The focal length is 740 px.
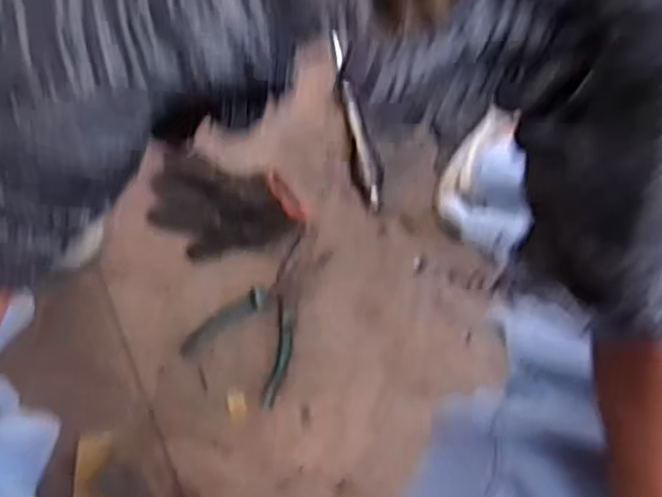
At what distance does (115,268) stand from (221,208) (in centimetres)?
12.6

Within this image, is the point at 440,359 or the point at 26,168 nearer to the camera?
the point at 26,168

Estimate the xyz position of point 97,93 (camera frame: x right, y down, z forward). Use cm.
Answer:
(-5.1, -3.4, 16.2)

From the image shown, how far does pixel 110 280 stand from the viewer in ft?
2.42

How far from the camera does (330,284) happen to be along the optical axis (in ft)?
2.58

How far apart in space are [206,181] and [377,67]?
550 millimetres

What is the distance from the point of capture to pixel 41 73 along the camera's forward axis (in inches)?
6.49

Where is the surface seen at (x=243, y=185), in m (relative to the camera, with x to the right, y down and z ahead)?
(-0.086, -0.062, 0.724)

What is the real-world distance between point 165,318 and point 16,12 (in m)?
0.61

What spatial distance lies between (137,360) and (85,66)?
2.057 feet

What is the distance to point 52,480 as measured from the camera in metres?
0.72

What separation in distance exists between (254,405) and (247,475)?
2.98 inches

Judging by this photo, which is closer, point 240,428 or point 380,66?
point 380,66

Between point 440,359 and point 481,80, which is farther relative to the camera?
point 440,359

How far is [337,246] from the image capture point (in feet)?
2.57

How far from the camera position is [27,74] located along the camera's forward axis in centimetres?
16.6

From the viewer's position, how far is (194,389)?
0.77m

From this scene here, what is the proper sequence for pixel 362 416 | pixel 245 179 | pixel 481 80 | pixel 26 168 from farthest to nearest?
pixel 362 416 > pixel 245 179 > pixel 481 80 > pixel 26 168

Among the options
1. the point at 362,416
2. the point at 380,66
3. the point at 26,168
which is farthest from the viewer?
the point at 362,416

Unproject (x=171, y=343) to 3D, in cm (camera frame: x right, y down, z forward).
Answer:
(-16.5, 9.9, 75.9)

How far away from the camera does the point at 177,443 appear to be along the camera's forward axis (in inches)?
30.06

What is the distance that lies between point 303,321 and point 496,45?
23.39 inches

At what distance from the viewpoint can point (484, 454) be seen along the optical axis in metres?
0.41
